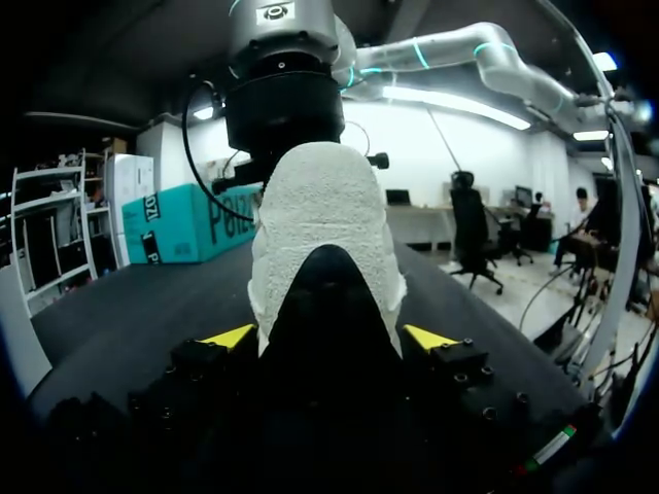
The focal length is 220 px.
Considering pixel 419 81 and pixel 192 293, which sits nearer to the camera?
pixel 192 293

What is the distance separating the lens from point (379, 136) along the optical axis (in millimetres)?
2863

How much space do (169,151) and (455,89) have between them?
470.3 cm

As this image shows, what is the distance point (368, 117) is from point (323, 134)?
3.39 meters

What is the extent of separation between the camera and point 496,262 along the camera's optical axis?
7.646ft

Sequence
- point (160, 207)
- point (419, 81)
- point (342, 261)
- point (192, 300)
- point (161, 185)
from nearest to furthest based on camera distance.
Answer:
point (342, 261) < point (192, 300) < point (160, 207) < point (419, 81) < point (161, 185)

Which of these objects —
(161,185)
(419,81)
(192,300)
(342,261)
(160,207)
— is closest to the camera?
(342,261)

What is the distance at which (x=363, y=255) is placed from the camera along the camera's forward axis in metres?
0.08

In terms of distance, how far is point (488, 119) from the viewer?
267.5 cm

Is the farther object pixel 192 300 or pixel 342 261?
pixel 192 300

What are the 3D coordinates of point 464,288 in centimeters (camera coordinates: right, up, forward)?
(15.2, -4.1, 20.9)

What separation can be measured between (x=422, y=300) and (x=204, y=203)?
419 mm

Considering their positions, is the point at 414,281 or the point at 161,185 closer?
the point at 414,281

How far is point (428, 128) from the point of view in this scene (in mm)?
2793

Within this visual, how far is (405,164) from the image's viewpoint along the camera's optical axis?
2.93 metres

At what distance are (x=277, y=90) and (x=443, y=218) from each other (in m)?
3.56

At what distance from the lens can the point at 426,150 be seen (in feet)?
9.41

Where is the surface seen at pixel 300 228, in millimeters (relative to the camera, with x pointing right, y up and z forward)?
(-12, 9, 83)

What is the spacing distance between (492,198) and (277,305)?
166.05 inches

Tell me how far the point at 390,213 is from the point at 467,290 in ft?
10.21

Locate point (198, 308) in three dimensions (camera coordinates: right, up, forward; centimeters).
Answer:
(-14.0, -5.9, 19.5)

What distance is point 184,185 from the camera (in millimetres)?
333

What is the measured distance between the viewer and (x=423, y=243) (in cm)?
327.4
